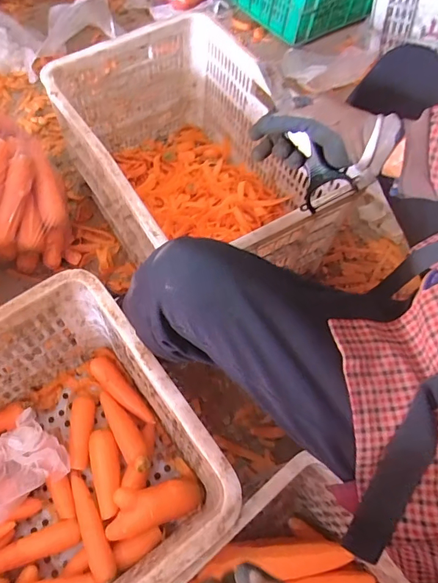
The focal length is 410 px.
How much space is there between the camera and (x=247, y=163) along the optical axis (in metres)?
0.929

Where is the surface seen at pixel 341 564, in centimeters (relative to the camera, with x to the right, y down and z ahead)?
(15.4, 35.9, 56.2)

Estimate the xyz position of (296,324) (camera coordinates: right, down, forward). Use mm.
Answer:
(65, 31, 382)

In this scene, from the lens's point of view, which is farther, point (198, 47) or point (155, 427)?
point (198, 47)

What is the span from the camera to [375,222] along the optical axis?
960 mm

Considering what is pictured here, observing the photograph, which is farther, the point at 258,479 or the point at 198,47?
the point at 198,47

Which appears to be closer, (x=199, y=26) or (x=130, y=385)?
(x=130, y=385)

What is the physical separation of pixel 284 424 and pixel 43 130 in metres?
0.960

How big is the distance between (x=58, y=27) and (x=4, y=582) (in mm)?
1280

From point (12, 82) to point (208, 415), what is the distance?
1.023m

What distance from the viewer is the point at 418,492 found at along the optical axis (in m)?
0.370

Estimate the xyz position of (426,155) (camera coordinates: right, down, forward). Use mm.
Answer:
(207, -138, 455)

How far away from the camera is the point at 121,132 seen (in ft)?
3.060

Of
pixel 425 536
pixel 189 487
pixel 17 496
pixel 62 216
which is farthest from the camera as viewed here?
pixel 62 216

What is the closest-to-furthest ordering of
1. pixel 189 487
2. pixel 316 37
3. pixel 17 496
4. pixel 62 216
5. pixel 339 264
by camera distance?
pixel 17 496 < pixel 189 487 < pixel 62 216 < pixel 339 264 < pixel 316 37

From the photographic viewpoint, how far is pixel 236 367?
0.391 meters

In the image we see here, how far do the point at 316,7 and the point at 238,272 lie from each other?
1092 mm

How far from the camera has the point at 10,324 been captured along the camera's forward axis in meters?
0.505

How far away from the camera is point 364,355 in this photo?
0.396m

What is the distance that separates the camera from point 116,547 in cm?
58.0

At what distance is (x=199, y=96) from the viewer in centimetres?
98.3

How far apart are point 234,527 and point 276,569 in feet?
0.631

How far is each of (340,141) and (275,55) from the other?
902 millimetres
